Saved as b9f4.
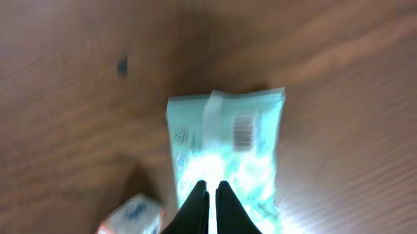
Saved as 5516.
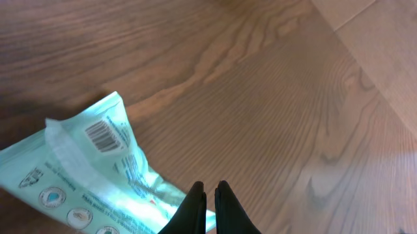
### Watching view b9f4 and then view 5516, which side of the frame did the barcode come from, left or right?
right

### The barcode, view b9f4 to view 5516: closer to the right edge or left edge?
left edge

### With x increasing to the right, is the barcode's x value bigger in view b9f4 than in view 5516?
yes

